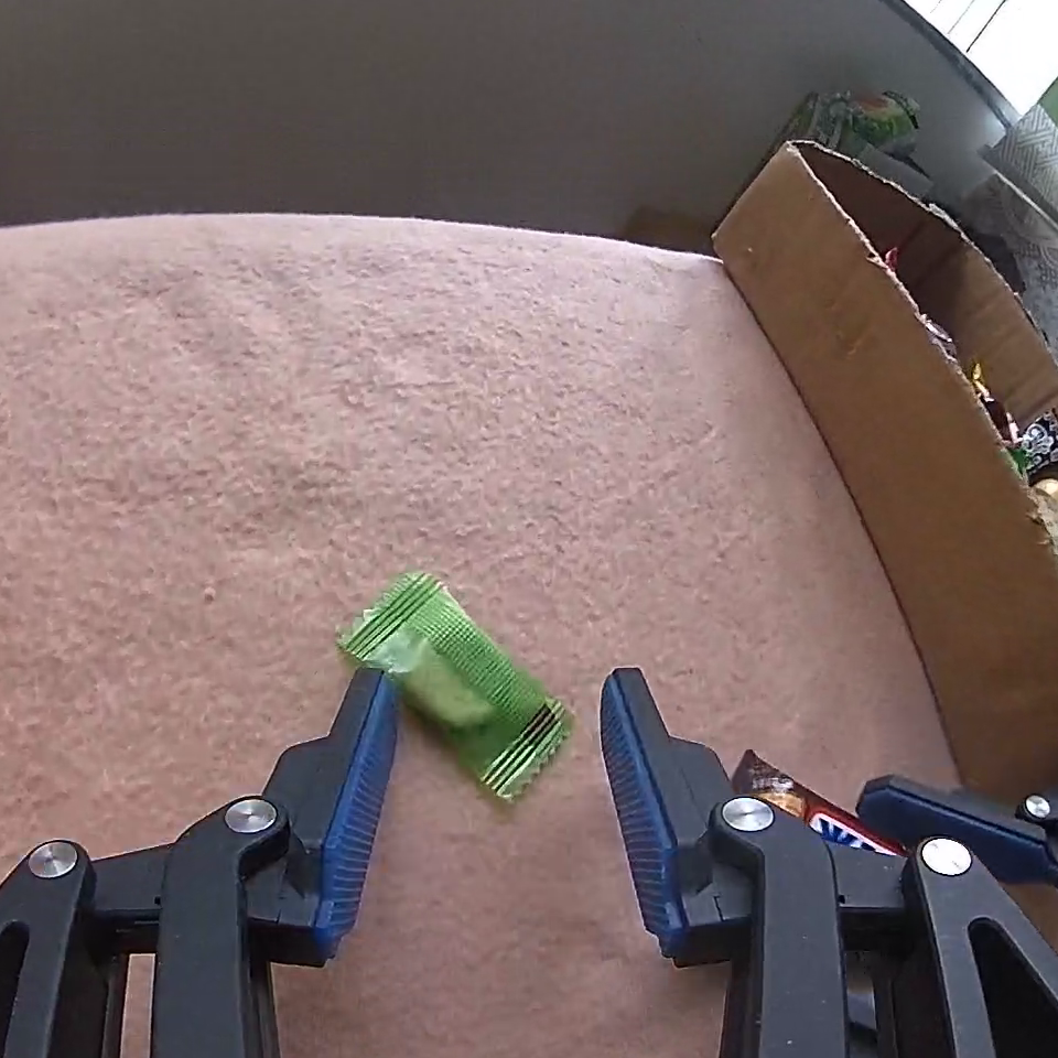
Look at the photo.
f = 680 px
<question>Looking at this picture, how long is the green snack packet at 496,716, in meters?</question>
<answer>I make the green snack packet at 496,716 about 0.047 meters.</answer>
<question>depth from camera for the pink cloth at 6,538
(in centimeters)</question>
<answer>It's roughly 11.1 centimeters from the lens.</answer>
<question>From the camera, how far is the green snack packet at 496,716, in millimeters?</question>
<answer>Around 131 millimeters.</answer>
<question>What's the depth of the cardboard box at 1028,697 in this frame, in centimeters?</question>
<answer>Its depth is about 14.8 centimeters.</answer>
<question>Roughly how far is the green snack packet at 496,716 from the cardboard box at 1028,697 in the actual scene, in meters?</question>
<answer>About 0.156 meters apart.</answer>
